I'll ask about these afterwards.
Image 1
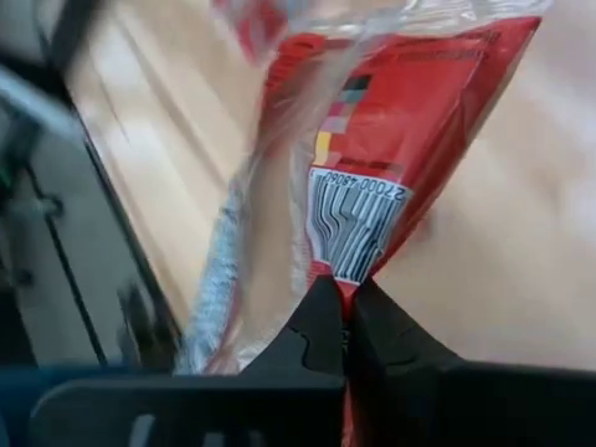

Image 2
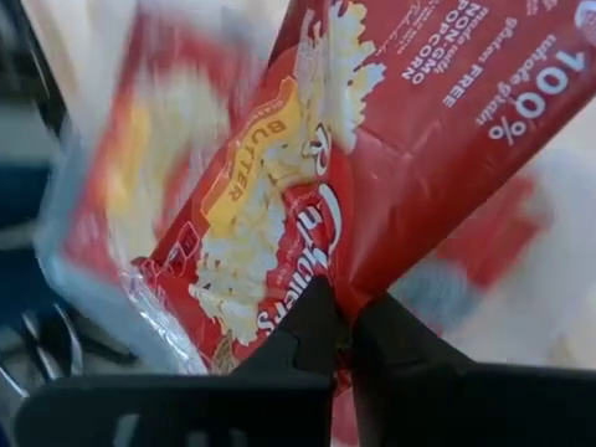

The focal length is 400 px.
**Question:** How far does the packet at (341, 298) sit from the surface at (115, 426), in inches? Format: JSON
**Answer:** {"estimate_in": 2.4}

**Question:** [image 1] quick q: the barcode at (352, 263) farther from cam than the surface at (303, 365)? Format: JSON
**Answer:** {"estimate": true}

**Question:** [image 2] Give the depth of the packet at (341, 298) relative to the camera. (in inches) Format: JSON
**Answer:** {"estimate_in": 3.6}

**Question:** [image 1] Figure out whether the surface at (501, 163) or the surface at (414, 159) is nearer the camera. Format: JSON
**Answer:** {"estimate": "surface at (414, 159)"}

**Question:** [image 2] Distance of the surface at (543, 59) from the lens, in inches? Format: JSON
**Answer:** {"estimate_in": 2.8}

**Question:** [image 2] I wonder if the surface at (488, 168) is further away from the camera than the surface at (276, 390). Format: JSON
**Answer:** {"estimate": true}

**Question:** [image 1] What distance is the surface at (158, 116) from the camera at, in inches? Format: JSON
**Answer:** {"estimate_in": 18.2}

